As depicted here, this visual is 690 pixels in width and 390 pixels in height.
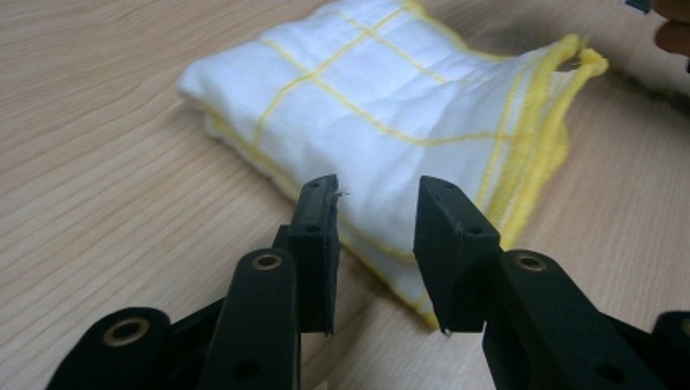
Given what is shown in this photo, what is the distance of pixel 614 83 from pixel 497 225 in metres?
0.198

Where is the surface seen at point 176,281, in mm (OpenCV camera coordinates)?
(-55, 28, 114)

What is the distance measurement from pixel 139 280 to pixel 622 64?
0.310 meters

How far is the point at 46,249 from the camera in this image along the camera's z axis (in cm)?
11.3

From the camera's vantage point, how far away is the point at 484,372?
0.372 ft

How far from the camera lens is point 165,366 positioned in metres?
0.054

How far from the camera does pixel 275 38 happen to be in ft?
0.486

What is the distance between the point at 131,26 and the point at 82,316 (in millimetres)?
148

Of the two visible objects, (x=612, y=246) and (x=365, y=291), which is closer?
(x=365, y=291)

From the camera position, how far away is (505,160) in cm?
11.7

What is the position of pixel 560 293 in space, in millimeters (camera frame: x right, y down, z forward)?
(37, 17, 60)

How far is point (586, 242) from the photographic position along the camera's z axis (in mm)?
150

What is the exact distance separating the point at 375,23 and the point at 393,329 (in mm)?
141

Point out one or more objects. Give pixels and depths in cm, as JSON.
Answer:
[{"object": "cloth", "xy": [391, 106], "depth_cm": 14.6}]

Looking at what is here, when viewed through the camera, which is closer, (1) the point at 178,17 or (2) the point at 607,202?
(2) the point at 607,202

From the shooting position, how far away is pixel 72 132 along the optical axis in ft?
0.458

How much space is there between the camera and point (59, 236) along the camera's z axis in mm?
116

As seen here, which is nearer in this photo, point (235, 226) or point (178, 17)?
point (235, 226)
